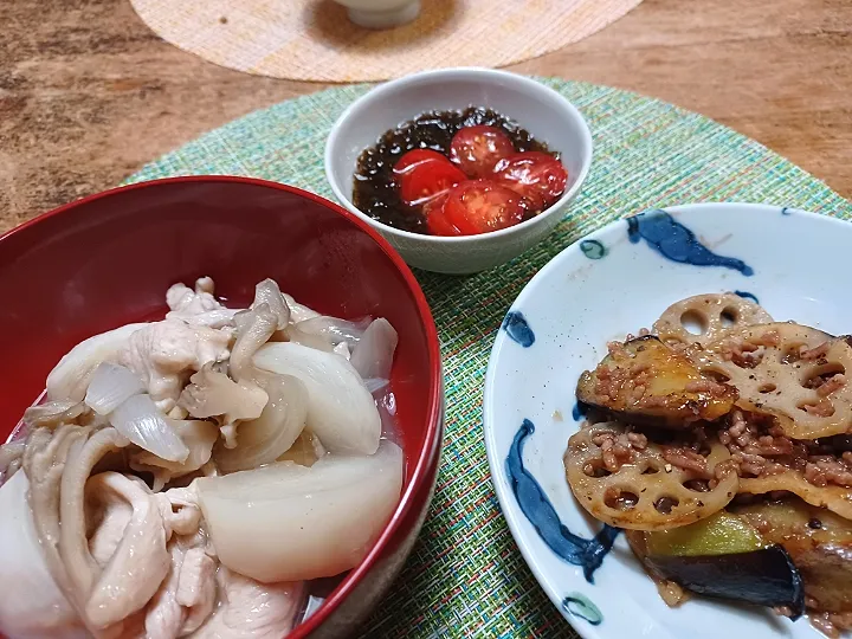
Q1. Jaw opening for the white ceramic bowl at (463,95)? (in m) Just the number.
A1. 0.11

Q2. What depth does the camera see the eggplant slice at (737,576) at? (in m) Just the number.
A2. 0.27

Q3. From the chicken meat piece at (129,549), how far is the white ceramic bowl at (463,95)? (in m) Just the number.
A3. 0.25

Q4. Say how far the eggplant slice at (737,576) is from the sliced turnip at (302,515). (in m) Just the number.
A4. 0.12

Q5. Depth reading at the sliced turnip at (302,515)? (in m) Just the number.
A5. 0.26

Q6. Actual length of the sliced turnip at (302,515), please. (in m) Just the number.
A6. 0.05

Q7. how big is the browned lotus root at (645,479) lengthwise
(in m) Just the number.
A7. 0.05

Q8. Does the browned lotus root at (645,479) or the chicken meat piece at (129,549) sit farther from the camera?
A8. browned lotus root

